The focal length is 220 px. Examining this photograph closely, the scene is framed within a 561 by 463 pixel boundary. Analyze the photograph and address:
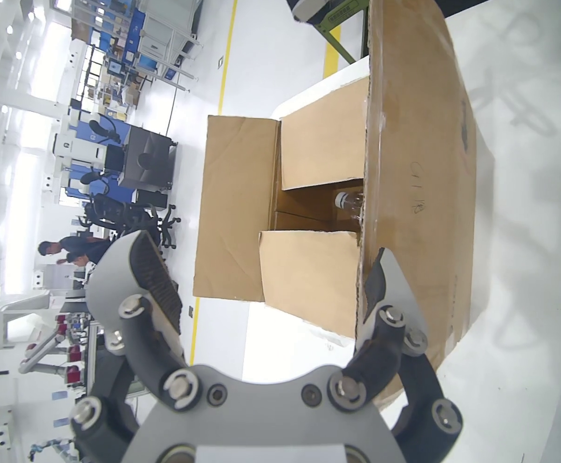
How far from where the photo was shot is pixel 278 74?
5.588 ft

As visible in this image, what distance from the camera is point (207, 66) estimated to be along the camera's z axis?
288.8 cm

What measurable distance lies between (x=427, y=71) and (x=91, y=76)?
7.04 metres

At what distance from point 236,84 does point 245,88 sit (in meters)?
0.23

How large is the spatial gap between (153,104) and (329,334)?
6.05 m

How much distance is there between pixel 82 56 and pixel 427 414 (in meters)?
7.49

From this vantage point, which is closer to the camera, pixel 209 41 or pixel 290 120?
pixel 290 120

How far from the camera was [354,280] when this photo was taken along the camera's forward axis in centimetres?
24.7

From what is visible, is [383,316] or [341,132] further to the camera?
[341,132]

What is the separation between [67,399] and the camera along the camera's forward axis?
3.85 meters

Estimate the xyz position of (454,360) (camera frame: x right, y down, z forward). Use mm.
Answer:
(243, 179, 300)

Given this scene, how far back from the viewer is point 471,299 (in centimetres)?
29.7

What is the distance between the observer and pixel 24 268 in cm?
434.5

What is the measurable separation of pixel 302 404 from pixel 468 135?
1.068 ft

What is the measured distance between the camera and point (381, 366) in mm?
68

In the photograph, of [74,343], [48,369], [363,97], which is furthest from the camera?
[74,343]

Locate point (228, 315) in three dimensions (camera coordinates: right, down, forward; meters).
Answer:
(-0.440, 0.708, 1.828)

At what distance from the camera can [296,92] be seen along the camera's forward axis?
5.010 ft

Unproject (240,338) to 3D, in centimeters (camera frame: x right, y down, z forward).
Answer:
(-30.6, 82.8, 166.9)

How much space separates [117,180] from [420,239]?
171.15 inches

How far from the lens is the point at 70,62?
4.41 meters

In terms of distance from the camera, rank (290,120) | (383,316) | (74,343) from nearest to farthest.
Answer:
(383,316) → (290,120) → (74,343)

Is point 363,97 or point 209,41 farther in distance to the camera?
point 209,41
